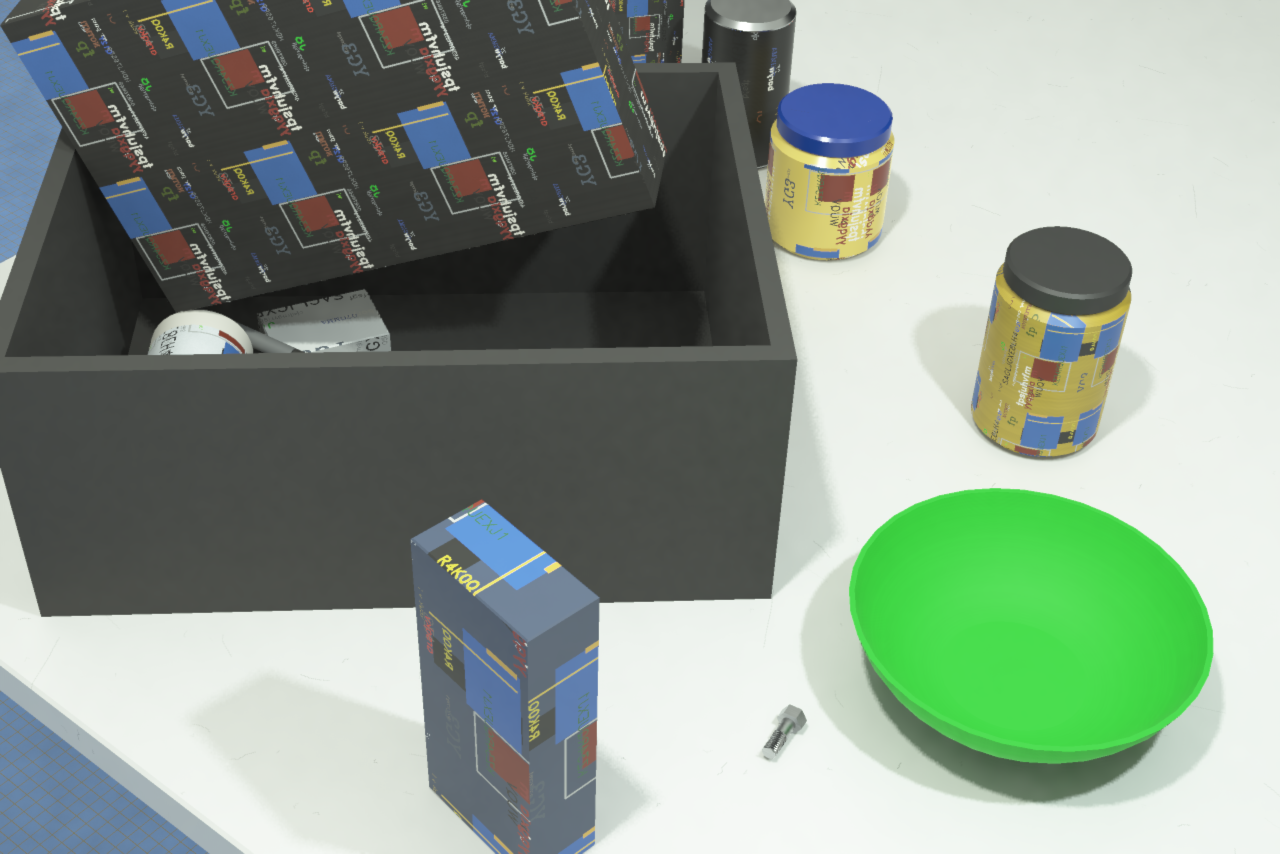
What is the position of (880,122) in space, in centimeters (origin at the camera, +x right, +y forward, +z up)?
(16.2, 119.8, 20.6)

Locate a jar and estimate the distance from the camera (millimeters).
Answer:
(1051, 340), 1027 millimeters

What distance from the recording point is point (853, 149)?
46.63 inches

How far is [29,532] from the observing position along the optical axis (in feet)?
3.033

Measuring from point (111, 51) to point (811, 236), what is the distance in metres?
0.490

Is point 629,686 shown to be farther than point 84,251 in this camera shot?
No

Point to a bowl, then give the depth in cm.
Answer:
(1030,624), 97.6 cm

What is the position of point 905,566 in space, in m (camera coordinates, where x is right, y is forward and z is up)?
(0.145, 0.972, -0.076)

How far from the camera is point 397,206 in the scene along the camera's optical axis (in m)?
1.001

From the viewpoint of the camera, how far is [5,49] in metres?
2.705

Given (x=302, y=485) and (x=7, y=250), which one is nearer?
(x=302, y=485)

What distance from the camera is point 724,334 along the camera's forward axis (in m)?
1.092

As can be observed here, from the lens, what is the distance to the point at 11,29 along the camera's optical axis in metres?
0.956

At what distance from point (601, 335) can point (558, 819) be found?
16.55 inches

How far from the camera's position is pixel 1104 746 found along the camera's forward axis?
848mm

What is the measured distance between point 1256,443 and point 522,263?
48.4cm

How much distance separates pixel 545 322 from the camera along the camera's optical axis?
3.855 ft

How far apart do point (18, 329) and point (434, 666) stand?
0.280 metres

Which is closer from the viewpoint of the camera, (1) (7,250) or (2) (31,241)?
(2) (31,241)
